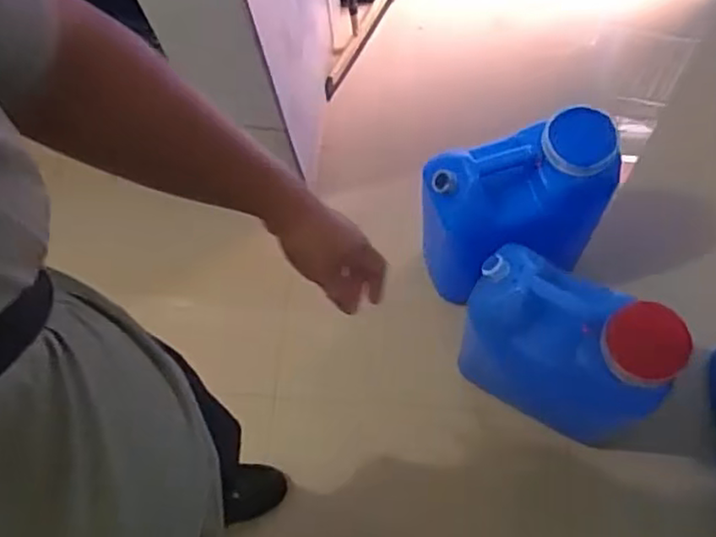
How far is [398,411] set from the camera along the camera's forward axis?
4.593 ft

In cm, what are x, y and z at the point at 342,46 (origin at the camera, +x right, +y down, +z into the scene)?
(-3.8, -56.7, 170.7)

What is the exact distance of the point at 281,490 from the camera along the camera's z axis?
130.6 cm

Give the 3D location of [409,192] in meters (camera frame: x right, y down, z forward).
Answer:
(0.118, -0.173, 1.529)

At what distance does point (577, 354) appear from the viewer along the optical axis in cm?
99.7

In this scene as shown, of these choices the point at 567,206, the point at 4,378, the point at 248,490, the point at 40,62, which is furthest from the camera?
the point at 248,490

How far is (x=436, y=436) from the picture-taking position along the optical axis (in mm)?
1351

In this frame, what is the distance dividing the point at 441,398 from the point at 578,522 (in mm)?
377

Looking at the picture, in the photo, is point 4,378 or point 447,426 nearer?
point 4,378

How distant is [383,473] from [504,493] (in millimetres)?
284

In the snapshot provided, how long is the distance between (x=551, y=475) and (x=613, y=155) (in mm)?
709

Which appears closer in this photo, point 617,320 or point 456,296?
point 617,320

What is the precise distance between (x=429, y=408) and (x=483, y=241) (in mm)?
395

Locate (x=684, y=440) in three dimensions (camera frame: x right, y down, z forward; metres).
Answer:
(0.652, 0.343, 1.297)

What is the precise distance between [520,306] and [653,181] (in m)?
0.85

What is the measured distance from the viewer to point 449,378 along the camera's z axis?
4.686 feet

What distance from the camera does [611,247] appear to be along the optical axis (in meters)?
1.60

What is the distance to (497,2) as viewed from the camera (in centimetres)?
197.9

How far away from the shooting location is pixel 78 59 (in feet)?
1.39

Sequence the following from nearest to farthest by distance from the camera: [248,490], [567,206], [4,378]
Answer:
[4,378] → [567,206] → [248,490]

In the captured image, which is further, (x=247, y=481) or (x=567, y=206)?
(x=247, y=481)

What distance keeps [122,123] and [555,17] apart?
182.6 cm

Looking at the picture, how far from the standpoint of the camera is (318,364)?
1.49 metres
